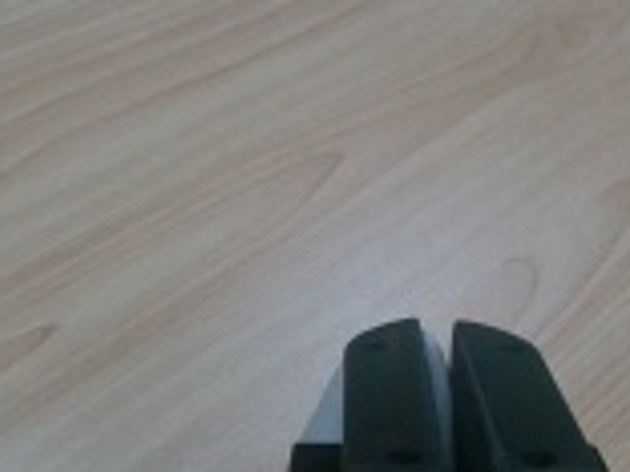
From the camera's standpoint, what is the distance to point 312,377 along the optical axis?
0.22 meters

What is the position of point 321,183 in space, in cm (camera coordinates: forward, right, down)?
(26.1, 0.2, -1.5)

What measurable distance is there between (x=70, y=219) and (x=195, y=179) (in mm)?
37

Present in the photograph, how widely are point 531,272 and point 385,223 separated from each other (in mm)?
43

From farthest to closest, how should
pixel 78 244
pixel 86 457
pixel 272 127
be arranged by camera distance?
pixel 272 127
pixel 78 244
pixel 86 457

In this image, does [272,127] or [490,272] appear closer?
[490,272]

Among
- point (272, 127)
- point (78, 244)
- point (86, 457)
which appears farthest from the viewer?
point (272, 127)

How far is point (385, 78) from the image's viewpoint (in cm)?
29.1

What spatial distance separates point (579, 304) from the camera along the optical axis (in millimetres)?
240

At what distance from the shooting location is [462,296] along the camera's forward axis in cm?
23.8

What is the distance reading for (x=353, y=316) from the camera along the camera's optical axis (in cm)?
23.2

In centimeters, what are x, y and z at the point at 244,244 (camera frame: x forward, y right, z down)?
(24.5, -1.9, 0.3)

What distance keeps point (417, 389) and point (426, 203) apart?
0.560 ft

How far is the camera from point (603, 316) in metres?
0.24

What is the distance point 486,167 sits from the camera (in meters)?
0.27

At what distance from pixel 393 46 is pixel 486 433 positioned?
23.6 cm

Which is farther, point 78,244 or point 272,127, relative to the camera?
point 272,127

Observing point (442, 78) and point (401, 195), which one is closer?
point (401, 195)

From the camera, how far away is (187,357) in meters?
0.22

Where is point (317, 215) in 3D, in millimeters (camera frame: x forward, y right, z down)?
(253, 1, -5)

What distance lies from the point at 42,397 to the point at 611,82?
0.682 feet

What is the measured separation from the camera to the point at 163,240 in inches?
9.61

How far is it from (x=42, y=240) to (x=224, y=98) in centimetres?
7.4
